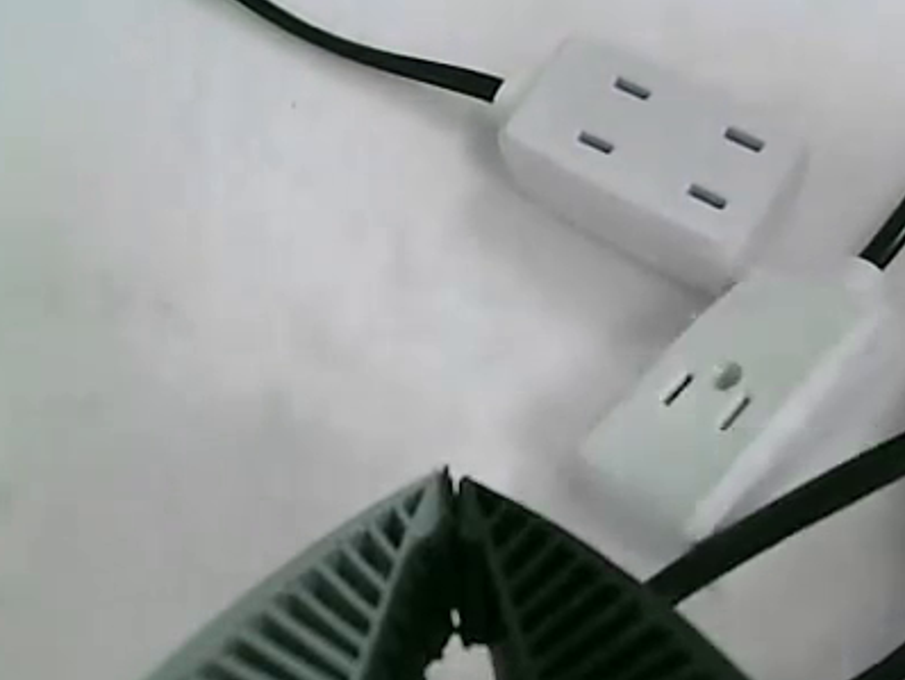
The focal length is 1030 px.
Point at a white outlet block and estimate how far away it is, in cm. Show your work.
Location: (646, 158)
Endpoints: (511, 86), (767, 221)
Size in the image = sqrt((767 - 511)^2 + (221 - 86)^2) = 289 px
Real size ≈ 4.6 cm
Distance = focal length * real size / size in the image = 1030 * 4.6 / 289 = 16.4 cm
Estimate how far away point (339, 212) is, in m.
0.18
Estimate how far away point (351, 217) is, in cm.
17.6
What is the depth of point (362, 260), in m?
0.17
